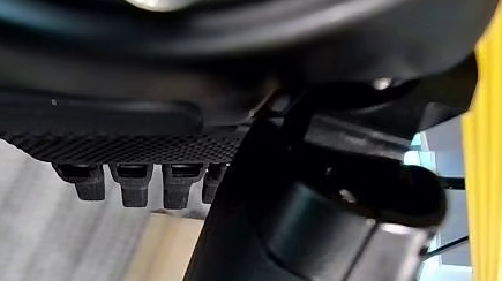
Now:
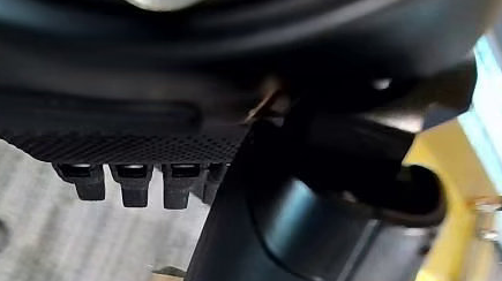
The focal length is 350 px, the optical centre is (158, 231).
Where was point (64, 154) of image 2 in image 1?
on the gripper
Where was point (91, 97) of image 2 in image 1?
on the gripper
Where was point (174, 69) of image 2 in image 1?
on the gripper
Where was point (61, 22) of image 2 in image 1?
on the gripper
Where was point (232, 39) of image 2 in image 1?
on the gripper
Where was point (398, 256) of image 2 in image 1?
on the gripper
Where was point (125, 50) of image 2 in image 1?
on the gripper
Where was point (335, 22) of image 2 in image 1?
on the gripper
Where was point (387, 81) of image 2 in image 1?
on the gripper
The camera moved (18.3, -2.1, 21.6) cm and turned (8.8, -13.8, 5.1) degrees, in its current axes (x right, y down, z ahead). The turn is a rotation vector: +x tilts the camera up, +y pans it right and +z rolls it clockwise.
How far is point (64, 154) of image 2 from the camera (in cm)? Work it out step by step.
In image 1: it moves with the camera, so can't triangulate
Depth ≈ 10.2 cm
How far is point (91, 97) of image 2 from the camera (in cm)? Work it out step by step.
In image 1: it moves with the camera, so can't triangulate
Depth ≈ 6.0 cm
